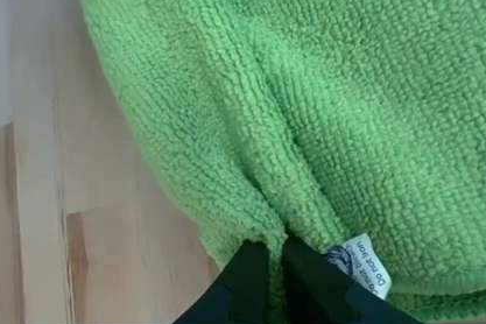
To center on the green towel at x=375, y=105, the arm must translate right.
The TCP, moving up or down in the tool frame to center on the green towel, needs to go 4.1 centimetres up.
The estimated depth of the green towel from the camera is 9.7 centimetres.
